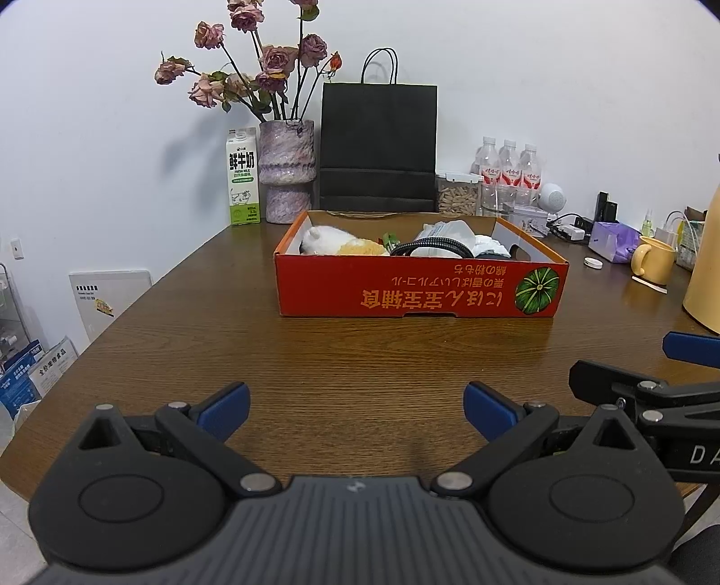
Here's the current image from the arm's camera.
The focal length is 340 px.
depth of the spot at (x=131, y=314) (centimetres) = 36
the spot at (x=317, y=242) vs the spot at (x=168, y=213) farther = spot at (x=168, y=213)
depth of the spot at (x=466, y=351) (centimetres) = 31
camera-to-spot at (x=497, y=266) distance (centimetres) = 33
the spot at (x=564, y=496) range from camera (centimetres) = 5
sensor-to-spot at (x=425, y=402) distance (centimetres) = 25
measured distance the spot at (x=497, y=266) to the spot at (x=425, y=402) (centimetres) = 17
